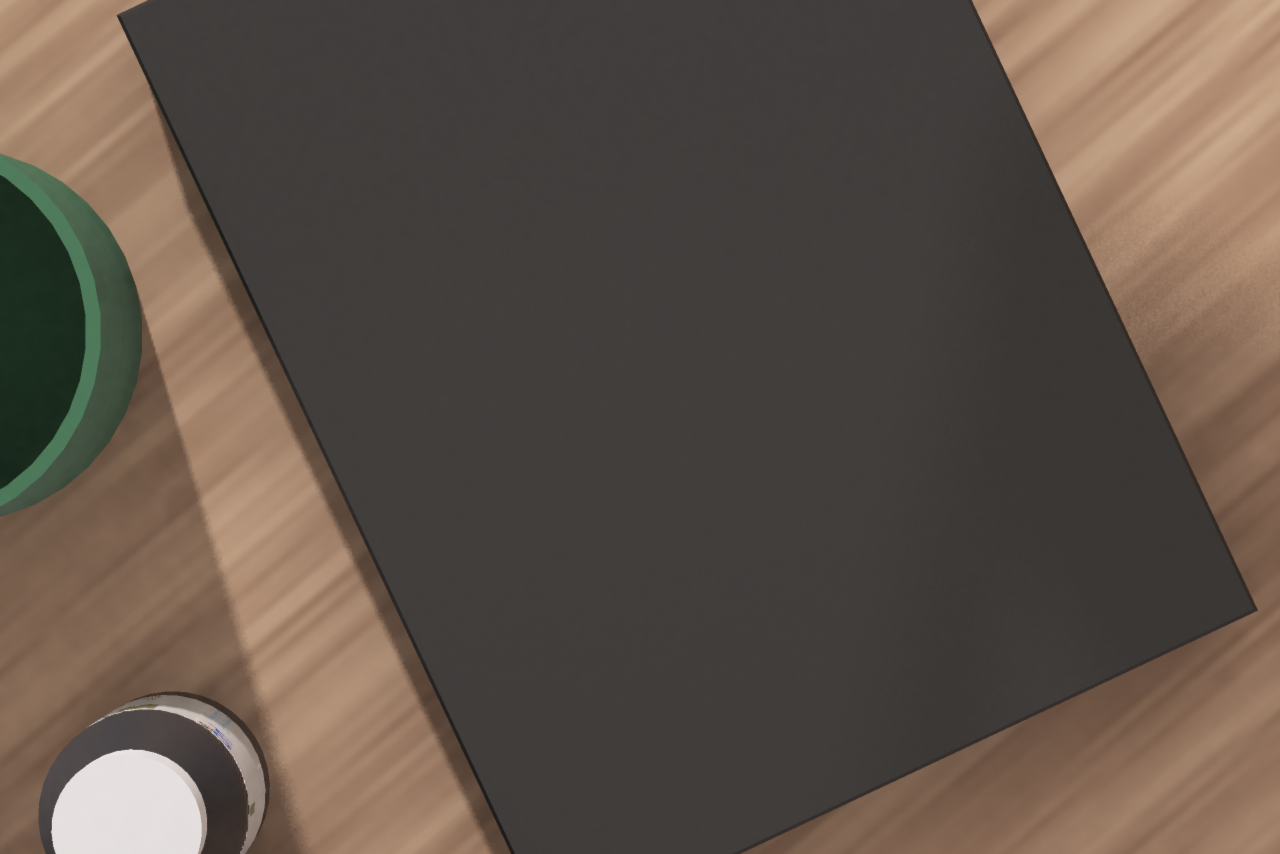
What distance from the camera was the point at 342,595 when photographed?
112.3 centimetres

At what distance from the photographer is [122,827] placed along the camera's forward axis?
102.2 cm

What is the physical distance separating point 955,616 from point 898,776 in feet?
0.12

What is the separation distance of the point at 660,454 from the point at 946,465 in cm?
6.1

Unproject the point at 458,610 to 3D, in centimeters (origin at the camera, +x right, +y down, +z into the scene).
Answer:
(-3.9, 3.9, 109.3)

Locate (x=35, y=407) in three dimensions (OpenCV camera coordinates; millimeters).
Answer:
(-132, -4, 1119)

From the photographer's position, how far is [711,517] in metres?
1.09

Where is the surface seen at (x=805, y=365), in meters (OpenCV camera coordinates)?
(0.035, -0.013, 1.092)

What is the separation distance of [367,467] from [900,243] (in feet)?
0.41

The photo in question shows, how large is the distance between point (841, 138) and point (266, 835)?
199 mm

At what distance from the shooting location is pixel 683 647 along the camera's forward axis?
109.3 centimetres

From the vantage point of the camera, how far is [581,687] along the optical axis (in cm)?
109.3

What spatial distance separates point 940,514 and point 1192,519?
54 mm

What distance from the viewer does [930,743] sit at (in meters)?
1.09

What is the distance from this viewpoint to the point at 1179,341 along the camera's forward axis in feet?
3.68

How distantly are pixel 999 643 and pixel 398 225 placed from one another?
0.513 feet

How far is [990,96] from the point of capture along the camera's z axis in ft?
3.58

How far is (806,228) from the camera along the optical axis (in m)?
1.09
